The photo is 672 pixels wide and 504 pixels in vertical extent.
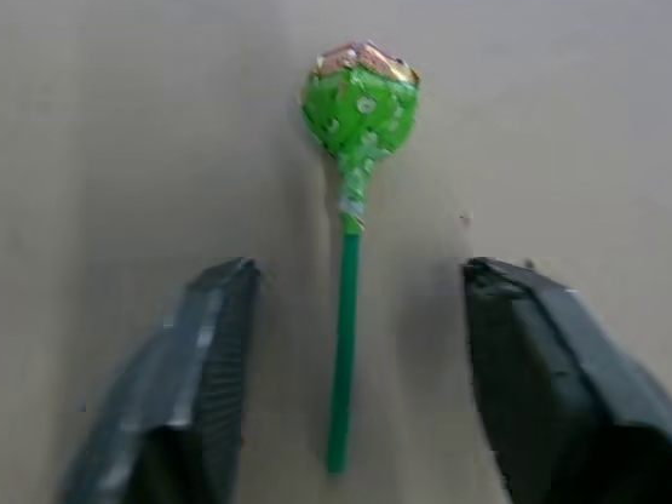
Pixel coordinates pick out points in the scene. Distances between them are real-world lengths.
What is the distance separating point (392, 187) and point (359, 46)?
33 mm

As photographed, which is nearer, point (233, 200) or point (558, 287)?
point (558, 287)

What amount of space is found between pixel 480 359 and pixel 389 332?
2.1cm

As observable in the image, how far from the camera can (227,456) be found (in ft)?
0.240

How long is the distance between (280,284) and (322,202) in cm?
2.2

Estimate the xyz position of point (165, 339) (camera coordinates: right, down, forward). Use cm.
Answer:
(-2.5, 1.3, 6.8)

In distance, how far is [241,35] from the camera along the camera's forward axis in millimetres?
125

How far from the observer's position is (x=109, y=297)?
10.0 cm

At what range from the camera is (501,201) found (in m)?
0.118

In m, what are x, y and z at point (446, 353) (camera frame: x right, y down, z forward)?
(0.024, 0.022, 0.104)

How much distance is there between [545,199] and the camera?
0.121 meters

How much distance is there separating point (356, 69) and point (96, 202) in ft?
0.219

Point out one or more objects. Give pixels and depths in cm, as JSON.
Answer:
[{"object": "green lollipop", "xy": [357, 115], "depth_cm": 10.7}]

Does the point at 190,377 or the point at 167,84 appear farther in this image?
the point at 167,84

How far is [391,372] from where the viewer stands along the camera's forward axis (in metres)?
0.101

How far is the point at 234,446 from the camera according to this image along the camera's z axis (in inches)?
3.11

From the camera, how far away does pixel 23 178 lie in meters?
0.106

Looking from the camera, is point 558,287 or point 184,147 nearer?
point 558,287
